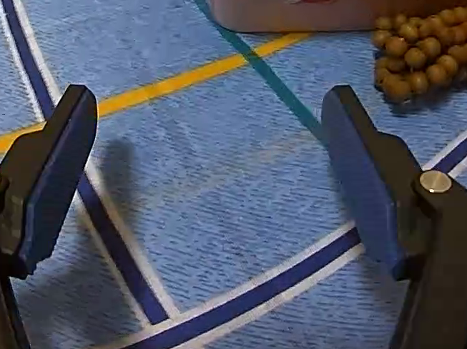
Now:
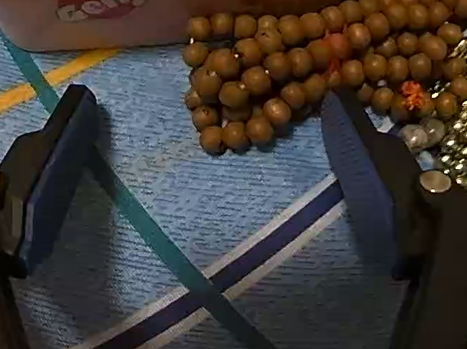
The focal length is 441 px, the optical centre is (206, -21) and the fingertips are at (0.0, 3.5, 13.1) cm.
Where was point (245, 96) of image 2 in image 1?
[423, 58]
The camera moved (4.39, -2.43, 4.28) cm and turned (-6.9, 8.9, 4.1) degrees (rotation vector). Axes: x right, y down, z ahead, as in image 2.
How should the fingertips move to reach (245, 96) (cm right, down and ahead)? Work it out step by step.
Same point in image 1: (423, 58)
Lens distortion: noticeable, but triangulation still works here
Corrected for the turn = (423, 58) rotated by (6.9, -8.9, -4.1) degrees = (344, -11)
Disparity in y = -11 − 96 = -107 px
Pixels from centre = -11 − (-21) = 10 px
Depth = (focal length × move down − pixels from centre × move ahead) ÷ disparity = (441 × (-2.43) − 10 × 4.28) ÷ (-107) = (-1071.63 − 42.8) ÷ (-107) = -1114.43 ÷ (-107) = 10.4 cm
Right of the camera = (x − centre x) × depth ÷ focal length = (245 − 206) × 10.4 ÷ 441 = 0.9 cm
Down from the camera = (y − centre y) × depth ÷ focal length = (96 − (-21)) × 10.4 ÷ 441 = 2.8 cm
From the fingertips = (right, down, depth) − fingertips = (0.9, 2.8, 10.4) − (0.0, 3.5, 13.1) = (0.9, -0.7, -2.7) cm
Between the fingers? maybe
